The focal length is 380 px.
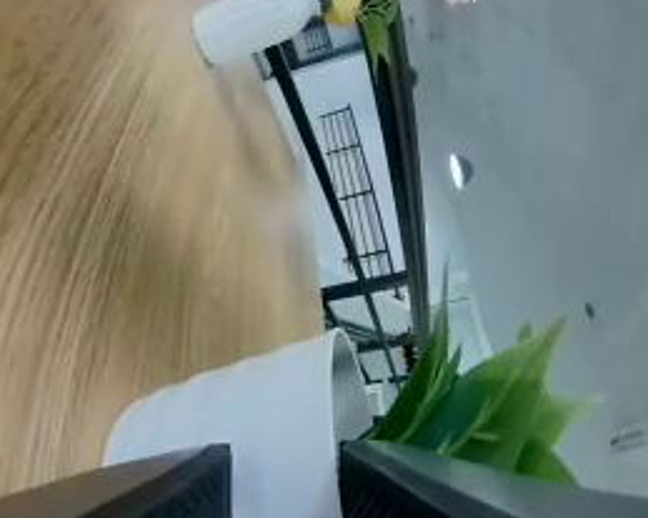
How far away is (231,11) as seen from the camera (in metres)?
0.316

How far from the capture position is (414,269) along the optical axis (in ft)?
4.285

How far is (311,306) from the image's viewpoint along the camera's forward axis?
57.6 centimetres

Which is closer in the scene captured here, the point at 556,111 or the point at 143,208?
the point at 143,208

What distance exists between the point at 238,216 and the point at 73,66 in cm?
20.6

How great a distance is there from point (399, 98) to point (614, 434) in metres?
5.137

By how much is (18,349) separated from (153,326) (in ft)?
0.269

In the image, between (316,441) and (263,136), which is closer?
(316,441)

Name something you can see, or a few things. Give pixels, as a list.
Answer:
- white pot (266,436)

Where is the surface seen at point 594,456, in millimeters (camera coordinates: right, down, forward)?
(3509, 2482, 4070)

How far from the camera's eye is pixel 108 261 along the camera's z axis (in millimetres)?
156

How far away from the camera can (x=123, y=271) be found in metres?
0.166

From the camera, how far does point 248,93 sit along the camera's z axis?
47.8cm

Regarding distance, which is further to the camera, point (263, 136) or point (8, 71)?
point (263, 136)

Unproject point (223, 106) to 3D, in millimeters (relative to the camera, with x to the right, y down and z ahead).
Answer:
(-101, -159, 366)

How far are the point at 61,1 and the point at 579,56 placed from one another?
4.499m

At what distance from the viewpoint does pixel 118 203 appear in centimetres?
17.3

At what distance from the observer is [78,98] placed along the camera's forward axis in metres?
0.153
